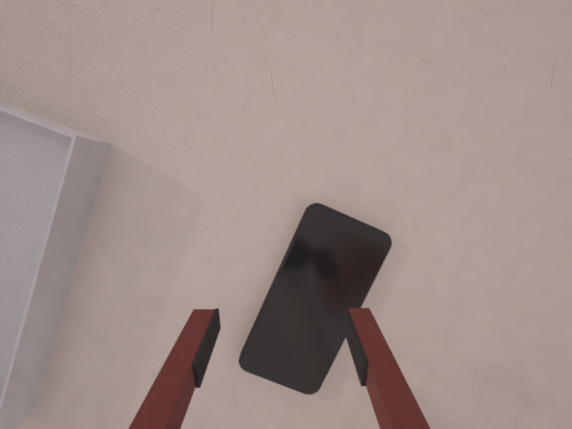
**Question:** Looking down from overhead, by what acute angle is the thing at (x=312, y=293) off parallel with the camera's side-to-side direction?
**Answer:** 66 degrees

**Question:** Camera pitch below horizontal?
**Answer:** 82 degrees

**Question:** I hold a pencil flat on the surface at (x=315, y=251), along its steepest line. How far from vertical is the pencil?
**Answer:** 90 degrees

